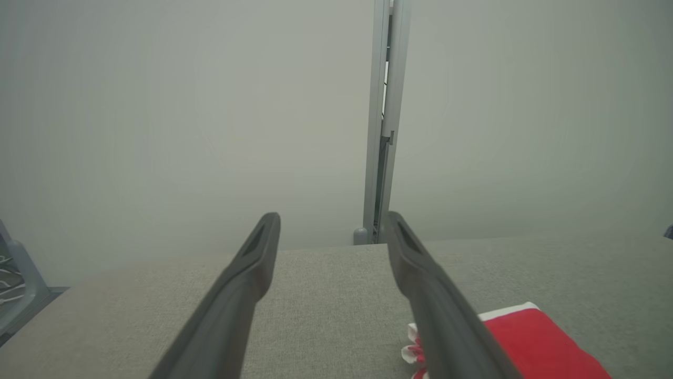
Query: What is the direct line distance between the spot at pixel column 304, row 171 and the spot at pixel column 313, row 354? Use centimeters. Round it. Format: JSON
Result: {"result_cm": 43}
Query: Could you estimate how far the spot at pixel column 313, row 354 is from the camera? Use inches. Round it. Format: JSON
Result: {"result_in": 9}
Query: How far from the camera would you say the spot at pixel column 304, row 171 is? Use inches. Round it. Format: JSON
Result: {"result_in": 25}
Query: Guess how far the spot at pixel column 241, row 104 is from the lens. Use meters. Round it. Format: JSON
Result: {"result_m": 0.56}
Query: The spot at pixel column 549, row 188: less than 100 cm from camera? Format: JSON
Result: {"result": true}
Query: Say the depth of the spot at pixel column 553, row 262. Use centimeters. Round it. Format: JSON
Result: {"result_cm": 37}
